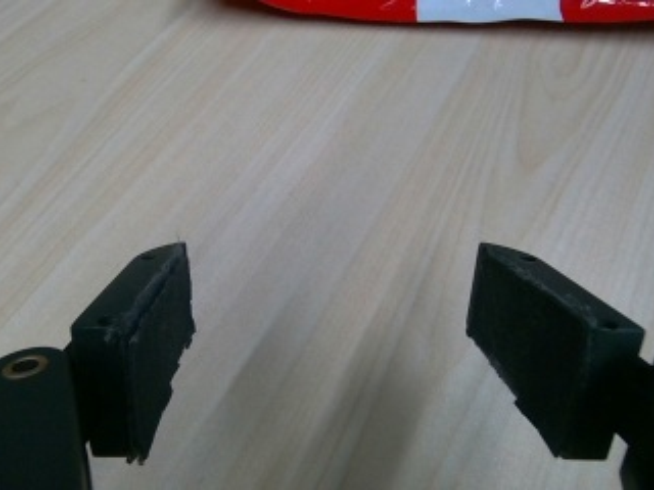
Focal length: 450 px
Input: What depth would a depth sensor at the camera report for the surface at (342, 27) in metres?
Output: 0.194 metres.
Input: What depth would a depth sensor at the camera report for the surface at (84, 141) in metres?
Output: 0.161 metres.
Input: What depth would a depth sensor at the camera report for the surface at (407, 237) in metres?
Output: 0.149 metres.
